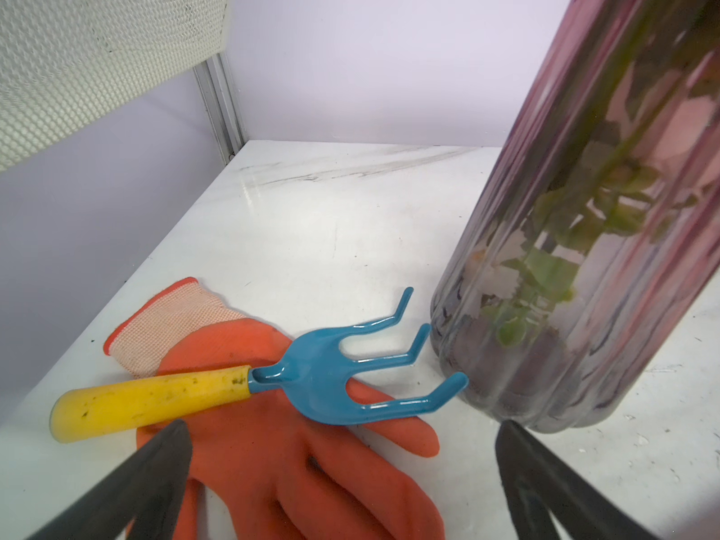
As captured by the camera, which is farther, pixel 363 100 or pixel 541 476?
pixel 363 100

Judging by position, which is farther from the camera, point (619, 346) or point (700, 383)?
point (700, 383)

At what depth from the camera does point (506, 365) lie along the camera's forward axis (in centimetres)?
13.7

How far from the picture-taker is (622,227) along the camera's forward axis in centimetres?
9.4

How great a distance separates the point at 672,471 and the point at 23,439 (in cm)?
35.1

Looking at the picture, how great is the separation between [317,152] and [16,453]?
0.37m

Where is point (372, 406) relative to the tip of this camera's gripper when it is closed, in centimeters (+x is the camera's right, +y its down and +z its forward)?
(1.0, 1.7, 6.2)

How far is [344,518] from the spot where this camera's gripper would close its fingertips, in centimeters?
5.9

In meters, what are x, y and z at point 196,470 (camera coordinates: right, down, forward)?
(-0.080, 0.091, 0.145)

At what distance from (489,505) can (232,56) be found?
50.1 centimetres

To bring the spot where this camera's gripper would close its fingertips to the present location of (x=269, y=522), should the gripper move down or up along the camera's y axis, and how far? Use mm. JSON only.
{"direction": "down", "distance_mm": 52}

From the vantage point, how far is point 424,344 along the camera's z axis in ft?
0.65

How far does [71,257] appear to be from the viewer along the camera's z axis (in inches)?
9.48

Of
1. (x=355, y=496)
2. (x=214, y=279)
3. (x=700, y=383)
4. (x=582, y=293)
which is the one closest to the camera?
(x=582, y=293)

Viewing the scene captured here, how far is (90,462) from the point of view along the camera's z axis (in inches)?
6.40

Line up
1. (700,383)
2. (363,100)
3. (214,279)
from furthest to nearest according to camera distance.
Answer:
(363,100) → (214,279) → (700,383)

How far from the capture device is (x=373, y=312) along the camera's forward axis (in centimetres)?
22.2

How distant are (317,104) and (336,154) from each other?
78mm

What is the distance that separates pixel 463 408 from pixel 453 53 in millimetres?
356

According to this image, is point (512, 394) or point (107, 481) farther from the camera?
point (512, 394)

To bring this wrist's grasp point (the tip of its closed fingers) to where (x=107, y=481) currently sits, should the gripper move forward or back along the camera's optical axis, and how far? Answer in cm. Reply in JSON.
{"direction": "back", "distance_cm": 2.7}

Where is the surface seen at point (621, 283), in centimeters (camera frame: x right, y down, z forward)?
(8.6, 0.4, 10.3)

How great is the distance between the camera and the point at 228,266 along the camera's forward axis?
26.2cm

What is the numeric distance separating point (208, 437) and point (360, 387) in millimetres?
83

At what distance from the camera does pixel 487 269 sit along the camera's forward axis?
5.19 inches

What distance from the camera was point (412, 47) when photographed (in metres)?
0.35

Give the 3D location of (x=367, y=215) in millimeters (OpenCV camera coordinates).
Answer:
(6, -51, 302)
